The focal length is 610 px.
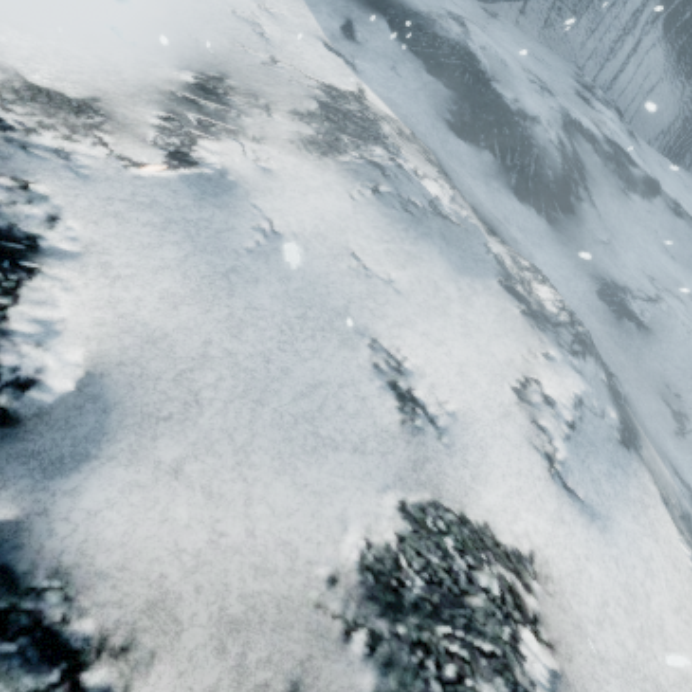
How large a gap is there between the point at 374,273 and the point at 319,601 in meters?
1.89

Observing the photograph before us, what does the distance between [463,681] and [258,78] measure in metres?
4.13

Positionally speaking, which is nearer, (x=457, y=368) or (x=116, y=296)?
(x=116, y=296)

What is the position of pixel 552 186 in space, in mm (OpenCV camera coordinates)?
(2354, -1896, 7280)

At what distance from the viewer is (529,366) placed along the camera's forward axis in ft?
12.5

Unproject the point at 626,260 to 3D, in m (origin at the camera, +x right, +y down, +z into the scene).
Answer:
(3.25, -1.07, 7.64)

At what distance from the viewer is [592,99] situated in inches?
453

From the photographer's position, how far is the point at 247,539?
2.11 m

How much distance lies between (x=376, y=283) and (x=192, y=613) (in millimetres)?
2072

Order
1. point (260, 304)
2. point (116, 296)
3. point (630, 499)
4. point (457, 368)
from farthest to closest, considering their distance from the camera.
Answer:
point (630, 499), point (457, 368), point (260, 304), point (116, 296)

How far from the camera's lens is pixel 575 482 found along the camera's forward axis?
3.41 m

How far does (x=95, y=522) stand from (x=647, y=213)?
9.97 metres

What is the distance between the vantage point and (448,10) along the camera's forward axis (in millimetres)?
8426

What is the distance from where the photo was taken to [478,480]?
297 cm

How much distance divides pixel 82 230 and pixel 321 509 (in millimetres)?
1515

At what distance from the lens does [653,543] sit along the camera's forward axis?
3572 mm

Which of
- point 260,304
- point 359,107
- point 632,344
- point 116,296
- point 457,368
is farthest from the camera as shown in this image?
point 632,344

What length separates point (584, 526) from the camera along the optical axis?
10.6 feet

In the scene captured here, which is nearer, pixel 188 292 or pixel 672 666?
pixel 188 292

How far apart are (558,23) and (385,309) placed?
12.0 metres

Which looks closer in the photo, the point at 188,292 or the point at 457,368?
the point at 188,292

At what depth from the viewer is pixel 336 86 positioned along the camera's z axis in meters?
5.38

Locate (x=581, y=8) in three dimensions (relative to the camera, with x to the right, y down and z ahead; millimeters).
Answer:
(4891, -7159, 12781)
